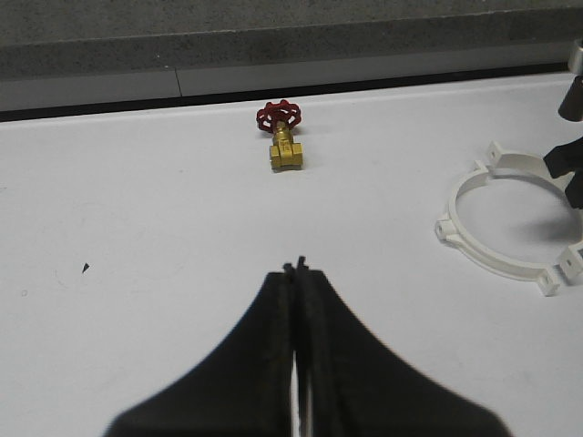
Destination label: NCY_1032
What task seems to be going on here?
A gripper seems to be picking up or placing a white ring-shaped part on a white table.

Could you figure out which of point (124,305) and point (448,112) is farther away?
It would be point (448,112).

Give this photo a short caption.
Valve and white ring on a table

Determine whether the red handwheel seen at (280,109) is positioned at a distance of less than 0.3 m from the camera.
No

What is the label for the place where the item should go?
The destination label is NCY_1032.

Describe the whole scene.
A small brass-coloured valve with a dark red handle sits near the back of a white surface. To the right is a white ring-shaped part with small blocks around its edge, with a black gripper-like object beside it. A blurry dark shape rises from the bottom of the view, and a grey ledge runs along the back.

